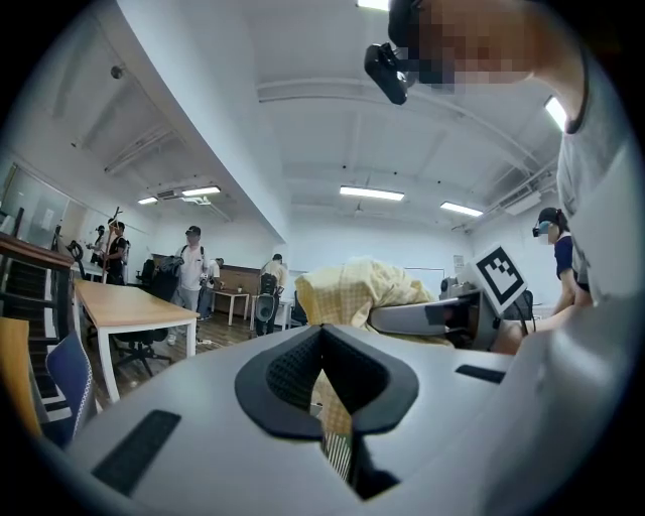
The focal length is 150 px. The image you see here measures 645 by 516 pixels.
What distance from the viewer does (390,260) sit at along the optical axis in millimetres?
3532

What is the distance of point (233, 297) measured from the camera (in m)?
2.876

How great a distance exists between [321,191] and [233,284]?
3.102m

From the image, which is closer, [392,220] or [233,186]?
[233,186]

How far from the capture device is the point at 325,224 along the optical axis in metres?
3.713

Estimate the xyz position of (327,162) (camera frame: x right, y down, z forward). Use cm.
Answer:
(11.5, -168.5, 253.0)

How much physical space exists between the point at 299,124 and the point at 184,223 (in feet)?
14.780

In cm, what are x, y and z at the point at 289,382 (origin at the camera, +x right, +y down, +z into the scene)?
(-2.0, 8.3, 8.1)

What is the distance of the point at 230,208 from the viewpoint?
3759 mm

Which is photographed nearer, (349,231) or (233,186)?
(233,186)

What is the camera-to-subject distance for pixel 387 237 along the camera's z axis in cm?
364.9

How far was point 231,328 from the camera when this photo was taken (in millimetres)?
2561

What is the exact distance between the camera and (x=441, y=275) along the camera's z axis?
3.226 m

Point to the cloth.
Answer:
(355, 292)

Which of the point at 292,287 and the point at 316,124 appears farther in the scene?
the point at 292,287

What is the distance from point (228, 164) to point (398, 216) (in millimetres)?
3594

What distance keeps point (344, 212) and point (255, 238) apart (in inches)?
92.07

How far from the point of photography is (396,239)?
11.937ft
